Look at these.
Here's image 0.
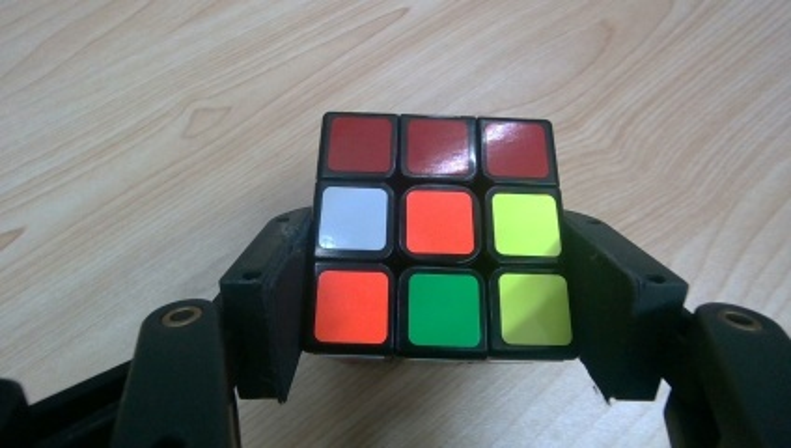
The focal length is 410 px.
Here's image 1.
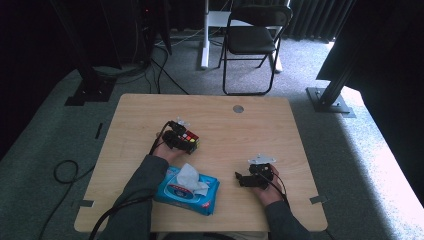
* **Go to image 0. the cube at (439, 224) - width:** 5.8 cm
